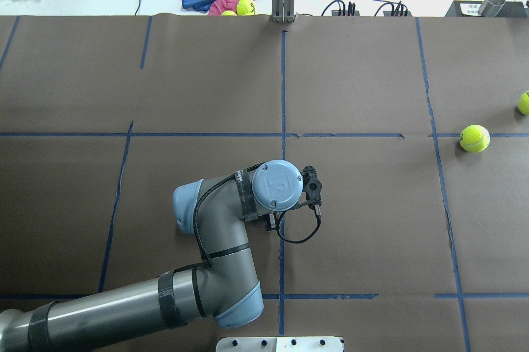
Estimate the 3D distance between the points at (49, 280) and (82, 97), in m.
0.48
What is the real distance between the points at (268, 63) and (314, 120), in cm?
22.3
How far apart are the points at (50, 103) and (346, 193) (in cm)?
82.8
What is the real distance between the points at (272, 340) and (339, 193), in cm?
36.3
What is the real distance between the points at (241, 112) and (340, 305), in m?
0.54
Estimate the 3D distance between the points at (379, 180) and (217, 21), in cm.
67.3
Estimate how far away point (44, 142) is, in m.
0.89
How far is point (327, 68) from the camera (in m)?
0.98
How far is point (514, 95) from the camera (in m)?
0.94
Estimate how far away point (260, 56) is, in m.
0.99
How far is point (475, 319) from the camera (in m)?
0.74
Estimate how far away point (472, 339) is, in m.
0.73
